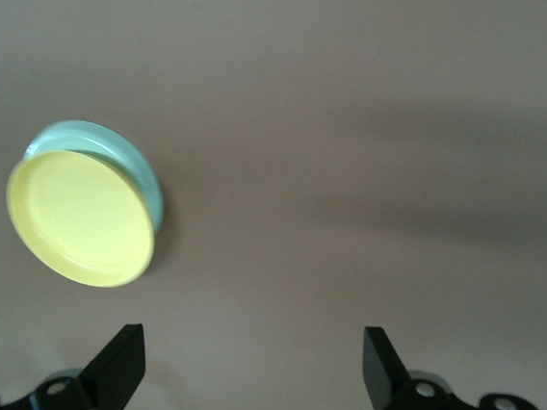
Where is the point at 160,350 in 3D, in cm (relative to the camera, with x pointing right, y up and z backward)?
(-17.3, -22.3, -57.5)

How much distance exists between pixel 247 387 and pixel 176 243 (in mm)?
260

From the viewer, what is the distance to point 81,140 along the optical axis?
0.437 m

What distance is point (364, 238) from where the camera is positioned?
1.420 ft

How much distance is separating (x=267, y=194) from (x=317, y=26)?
7.29 inches

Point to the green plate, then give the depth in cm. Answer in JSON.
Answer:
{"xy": [137, 168], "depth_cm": 43.1}

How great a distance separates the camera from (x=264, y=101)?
1.279 ft

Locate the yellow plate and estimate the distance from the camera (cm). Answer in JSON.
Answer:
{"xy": [80, 217], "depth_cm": 46.0}

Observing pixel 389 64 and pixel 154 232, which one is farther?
pixel 154 232

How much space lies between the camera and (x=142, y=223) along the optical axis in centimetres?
43.9

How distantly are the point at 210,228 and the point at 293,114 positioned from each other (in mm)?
177

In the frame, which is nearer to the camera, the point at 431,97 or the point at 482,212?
the point at 431,97

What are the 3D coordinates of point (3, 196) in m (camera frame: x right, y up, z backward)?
(-0.363, 0.011, -0.505)

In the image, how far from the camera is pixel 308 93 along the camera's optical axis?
0.378 meters

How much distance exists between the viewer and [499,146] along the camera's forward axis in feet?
1.190

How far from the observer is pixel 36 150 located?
453 millimetres

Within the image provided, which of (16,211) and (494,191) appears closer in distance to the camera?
(494,191)

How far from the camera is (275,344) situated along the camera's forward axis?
1.726 ft

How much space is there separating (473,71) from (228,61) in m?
0.237
